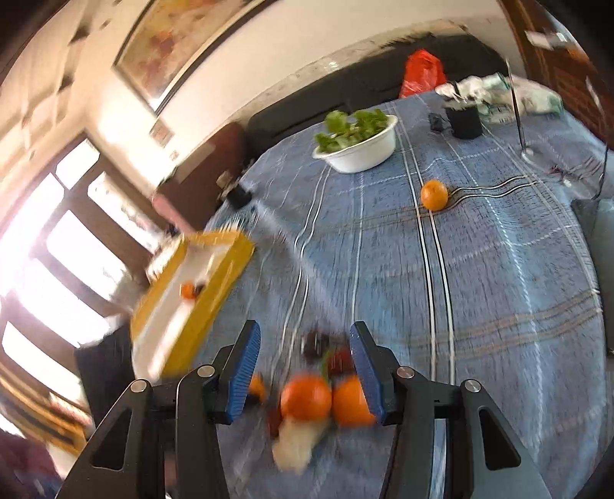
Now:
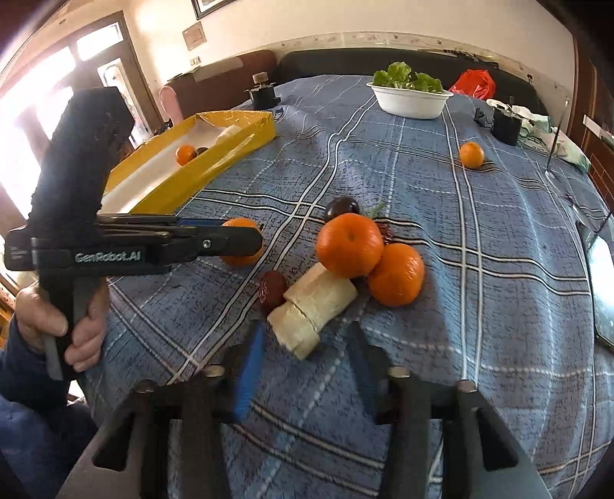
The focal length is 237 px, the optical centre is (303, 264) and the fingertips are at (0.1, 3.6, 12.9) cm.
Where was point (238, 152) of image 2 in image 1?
[227, 284]
